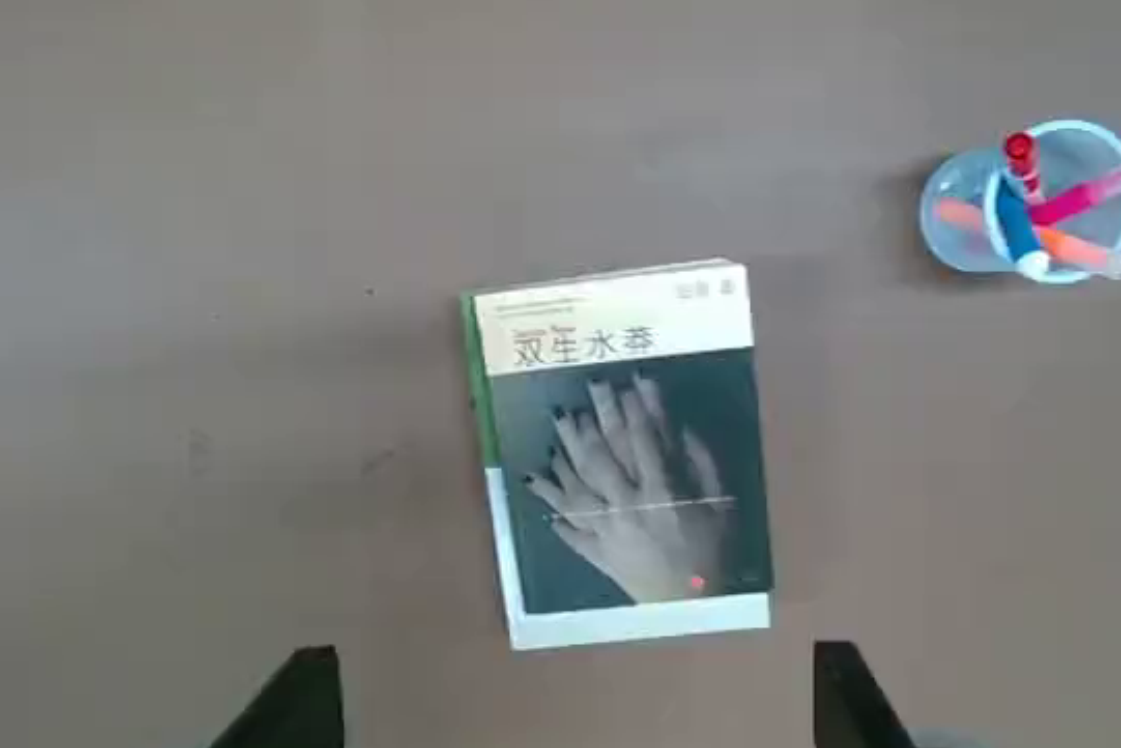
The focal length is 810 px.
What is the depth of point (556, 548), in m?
0.517
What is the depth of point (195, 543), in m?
0.557
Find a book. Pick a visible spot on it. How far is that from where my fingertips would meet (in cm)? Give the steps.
Where the fingertips would meet: pixel (584, 647), depth ≈ 15.6 cm
Book: pixel (610, 378), depth ≈ 49.6 cm
Ahead = object depth − fingertip depth = 49.6 − 15.6 = 34.0 cm
Right of the fingertips ≈ -0.3 cm
Down from the fingertips ≈ -4.7 cm
Distance = √(ahead² + right² + down²) = √(34.0² + (-0.3)² + (-4.7)²) = 34.3 cm
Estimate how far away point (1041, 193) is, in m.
0.477
